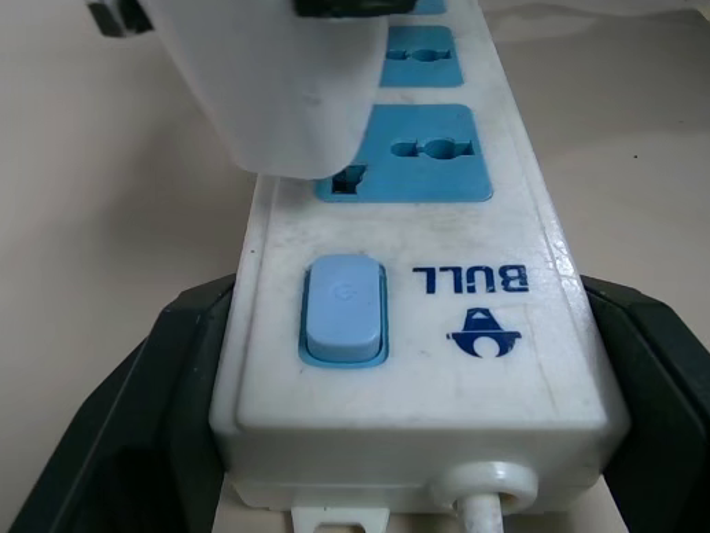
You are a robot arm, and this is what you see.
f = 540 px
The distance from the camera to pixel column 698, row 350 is 7.0 centimetres.
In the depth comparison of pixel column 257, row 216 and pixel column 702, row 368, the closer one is pixel column 702, row 368.
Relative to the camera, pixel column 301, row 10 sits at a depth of 5.4 centimetres.
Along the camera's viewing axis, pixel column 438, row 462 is 7.8 centimetres out.
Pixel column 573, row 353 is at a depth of 7.8 centimetres.
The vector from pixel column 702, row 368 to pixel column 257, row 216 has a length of 7.2 centimetres.
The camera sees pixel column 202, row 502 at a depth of 7.2 centimetres.
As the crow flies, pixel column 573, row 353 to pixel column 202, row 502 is 5.5 centimetres.
